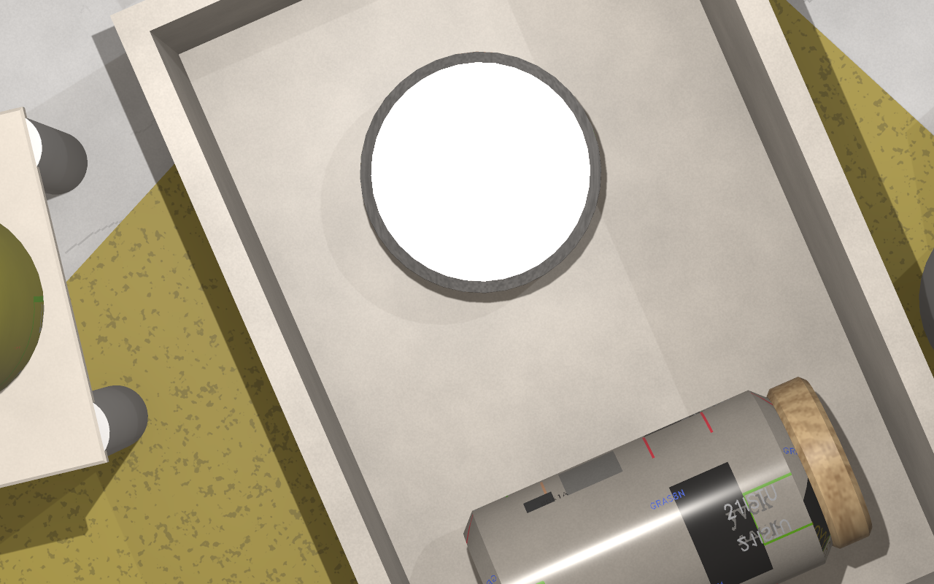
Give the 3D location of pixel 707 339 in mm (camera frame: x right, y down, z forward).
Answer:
(87, 17, 1277)

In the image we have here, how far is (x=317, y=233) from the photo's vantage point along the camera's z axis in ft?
4.190

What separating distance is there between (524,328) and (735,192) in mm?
91

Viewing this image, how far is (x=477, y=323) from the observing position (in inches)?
50.28

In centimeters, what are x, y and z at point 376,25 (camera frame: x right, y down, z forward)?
(-3.3, -9.6, 127.7)

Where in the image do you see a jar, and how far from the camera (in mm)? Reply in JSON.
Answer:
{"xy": [686, 504], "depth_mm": 1212}

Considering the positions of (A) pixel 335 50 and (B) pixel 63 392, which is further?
(A) pixel 335 50

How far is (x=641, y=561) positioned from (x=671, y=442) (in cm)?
4.5

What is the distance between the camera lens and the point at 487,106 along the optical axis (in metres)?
1.242

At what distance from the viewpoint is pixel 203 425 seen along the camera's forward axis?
128.0 centimetres

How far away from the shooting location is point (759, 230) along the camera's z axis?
1.277 meters

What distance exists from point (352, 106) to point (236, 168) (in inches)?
1.87

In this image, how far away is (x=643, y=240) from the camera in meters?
1.277

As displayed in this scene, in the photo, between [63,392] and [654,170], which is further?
[654,170]

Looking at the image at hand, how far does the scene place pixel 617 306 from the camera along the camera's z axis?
127.7 centimetres

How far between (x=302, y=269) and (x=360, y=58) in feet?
0.259

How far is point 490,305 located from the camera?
4.190 ft
